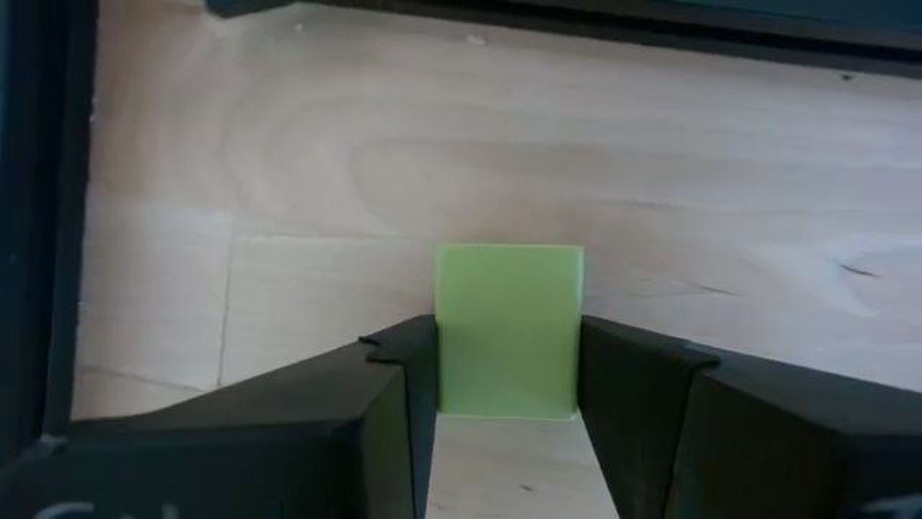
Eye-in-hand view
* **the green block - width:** 3 centimetres.
